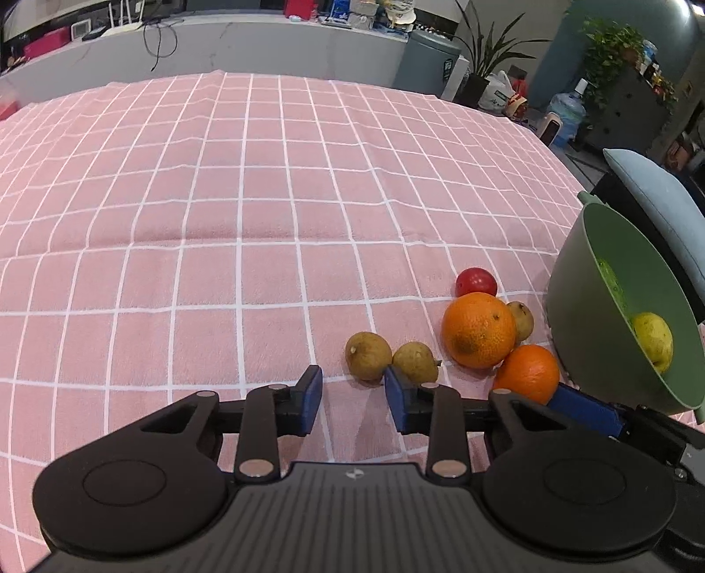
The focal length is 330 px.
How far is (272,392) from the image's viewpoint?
107 mm

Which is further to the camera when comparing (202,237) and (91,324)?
(202,237)

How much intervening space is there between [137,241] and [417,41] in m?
1.502

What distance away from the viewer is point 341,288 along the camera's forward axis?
0.211 m

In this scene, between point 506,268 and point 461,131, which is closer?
point 506,268

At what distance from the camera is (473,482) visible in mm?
54

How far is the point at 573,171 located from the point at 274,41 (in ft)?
6.068

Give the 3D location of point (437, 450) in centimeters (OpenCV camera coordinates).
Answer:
(1.9, 3.4, 6.6)

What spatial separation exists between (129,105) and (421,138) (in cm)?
37.6

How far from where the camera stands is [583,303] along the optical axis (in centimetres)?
17.9

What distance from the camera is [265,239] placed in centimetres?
21.9

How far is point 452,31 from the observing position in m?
1.411

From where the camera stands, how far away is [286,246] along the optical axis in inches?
8.61

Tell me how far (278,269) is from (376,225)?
3.50 inches

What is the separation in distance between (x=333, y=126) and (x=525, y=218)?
0.236 metres

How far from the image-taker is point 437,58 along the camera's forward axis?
3.749ft

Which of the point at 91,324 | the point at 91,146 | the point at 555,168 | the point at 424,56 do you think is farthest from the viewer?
the point at 424,56

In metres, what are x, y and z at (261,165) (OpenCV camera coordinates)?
(-0.080, -0.114, 0.264)

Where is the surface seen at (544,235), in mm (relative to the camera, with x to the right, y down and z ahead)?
(211, -66, 312)

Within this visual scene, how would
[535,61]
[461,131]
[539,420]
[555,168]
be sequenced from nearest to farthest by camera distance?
[539,420] < [461,131] < [555,168] < [535,61]

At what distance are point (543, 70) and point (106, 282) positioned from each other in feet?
8.741

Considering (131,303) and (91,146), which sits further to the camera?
(91,146)

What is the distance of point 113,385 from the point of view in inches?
5.46
